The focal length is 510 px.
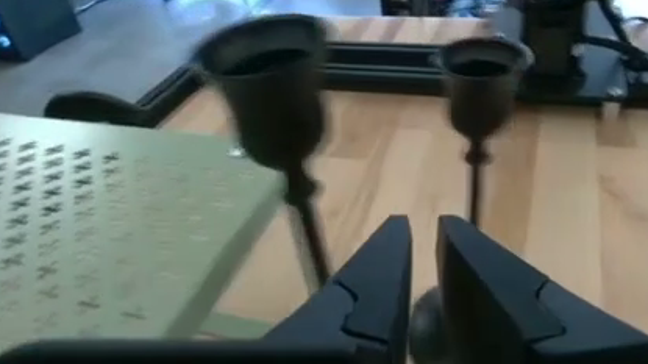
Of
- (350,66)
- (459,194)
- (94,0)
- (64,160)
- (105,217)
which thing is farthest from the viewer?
(94,0)

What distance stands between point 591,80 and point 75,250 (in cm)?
41.7

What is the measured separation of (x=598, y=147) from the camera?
1.276 ft

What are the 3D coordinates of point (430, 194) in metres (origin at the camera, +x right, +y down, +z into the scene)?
(0.082, 0.009, 0.382)

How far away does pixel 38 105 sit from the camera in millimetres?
2693

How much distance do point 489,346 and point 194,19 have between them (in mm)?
3528

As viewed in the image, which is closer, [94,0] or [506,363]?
[506,363]

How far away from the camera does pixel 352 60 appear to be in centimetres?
54.9

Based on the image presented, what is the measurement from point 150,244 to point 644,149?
1.231ft

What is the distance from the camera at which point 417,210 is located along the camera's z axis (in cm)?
37.1

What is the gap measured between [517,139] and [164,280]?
1.108ft

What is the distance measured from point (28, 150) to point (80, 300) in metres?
0.108

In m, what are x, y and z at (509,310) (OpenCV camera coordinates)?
(0.024, 0.017, 0.064)

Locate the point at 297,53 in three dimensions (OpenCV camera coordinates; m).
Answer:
(-0.006, -0.032, 0.124)

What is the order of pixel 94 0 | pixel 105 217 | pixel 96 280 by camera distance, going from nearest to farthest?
pixel 96 280
pixel 105 217
pixel 94 0

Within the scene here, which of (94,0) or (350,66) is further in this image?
(94,0)

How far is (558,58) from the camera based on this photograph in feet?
1.389

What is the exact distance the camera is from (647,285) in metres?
0.286

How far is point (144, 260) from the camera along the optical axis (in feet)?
0.562

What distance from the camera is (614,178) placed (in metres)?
0.359

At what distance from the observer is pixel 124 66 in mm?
2912

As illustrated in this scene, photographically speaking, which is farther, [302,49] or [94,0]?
[94,0]

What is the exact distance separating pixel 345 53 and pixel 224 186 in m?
0.392
